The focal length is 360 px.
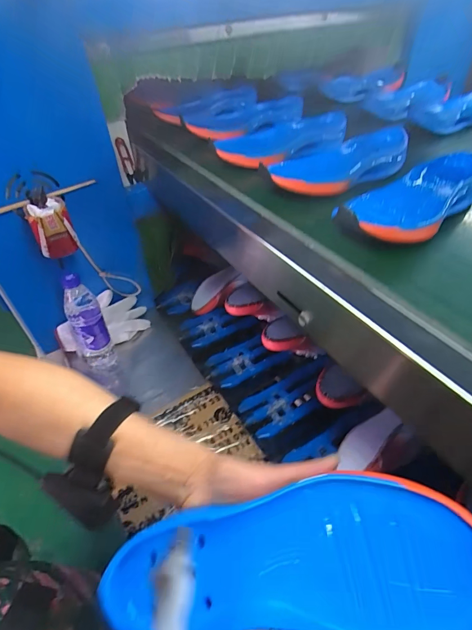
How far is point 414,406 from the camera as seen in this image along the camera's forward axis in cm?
59.9

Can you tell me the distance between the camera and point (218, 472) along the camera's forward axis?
0.293m

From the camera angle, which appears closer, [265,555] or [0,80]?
[265,555]

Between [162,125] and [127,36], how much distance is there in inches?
6.91

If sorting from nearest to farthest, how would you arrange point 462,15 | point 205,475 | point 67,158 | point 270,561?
point 270,561 → point 205,475 → point 67,158 → point 462,15

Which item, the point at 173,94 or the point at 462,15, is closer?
the point at 173,94

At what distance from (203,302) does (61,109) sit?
49.8 centimetres

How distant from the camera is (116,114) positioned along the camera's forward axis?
635mm

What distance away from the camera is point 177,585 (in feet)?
0.660

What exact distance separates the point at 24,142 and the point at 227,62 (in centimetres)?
42.3

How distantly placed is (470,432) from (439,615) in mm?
427

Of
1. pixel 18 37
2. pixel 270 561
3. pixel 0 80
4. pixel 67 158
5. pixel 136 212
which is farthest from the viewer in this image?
pixel 136 212

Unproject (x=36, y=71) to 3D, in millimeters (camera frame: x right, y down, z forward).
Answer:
(-304, -371, 547)

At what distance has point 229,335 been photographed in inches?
34.53

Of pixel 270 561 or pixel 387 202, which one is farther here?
pixel 387 202

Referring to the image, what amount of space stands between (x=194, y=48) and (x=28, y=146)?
0.347 meters

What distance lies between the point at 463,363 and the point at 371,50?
91.7cm

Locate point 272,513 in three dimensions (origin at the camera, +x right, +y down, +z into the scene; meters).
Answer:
(0.027, 0.143, 0.259)

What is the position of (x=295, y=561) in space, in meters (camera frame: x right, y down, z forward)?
(0.041, 0.168, 0.245)

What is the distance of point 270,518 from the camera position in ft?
0.848

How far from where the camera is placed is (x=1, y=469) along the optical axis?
1.291 m

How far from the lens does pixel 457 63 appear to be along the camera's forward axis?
3.117 ft

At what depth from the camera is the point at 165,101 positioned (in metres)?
0.755
